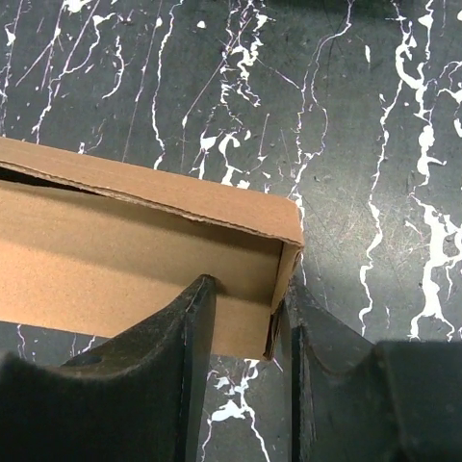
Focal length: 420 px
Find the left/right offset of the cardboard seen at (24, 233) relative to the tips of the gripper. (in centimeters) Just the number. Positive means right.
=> -7.9
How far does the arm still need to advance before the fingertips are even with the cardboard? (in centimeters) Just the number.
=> 1.5
